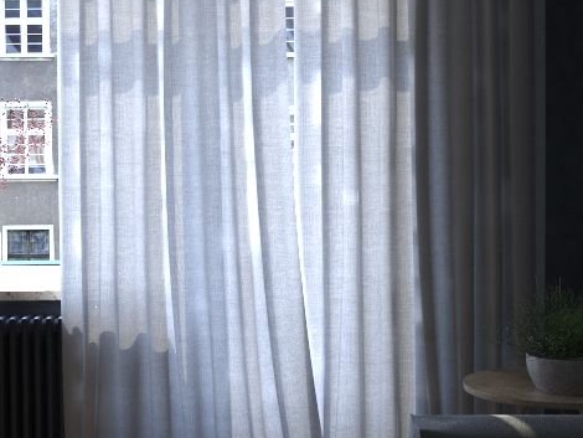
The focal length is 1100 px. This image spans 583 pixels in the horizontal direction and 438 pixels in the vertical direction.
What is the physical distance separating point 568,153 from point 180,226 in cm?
155

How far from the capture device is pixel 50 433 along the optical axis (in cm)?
417

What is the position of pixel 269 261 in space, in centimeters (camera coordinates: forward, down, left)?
(407, 16, 8)

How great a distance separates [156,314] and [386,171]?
1012 mm

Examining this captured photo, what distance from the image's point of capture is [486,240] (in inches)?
163

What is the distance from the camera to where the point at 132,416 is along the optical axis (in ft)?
13.5

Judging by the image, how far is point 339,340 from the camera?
4.13 meters

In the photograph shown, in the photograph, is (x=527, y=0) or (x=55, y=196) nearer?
(x=527, y=0)

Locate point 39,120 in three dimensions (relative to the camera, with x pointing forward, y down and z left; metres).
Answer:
(4.48, -0.40, 1.04)

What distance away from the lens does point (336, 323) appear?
162 inches

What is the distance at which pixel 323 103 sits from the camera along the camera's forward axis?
408 centimetres

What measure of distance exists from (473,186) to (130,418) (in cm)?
154

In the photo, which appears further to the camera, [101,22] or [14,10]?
[14,10]

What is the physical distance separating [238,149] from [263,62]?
0.34m

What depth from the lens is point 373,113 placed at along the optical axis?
13.4ft

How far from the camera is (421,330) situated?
4181 millimetres

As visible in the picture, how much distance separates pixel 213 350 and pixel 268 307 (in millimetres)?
260

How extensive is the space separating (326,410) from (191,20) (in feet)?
5.06

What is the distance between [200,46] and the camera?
4.07 m

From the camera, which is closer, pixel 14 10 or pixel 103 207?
pixel 103 207

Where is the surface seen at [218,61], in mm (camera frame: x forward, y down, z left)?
(4086, -589, 271)
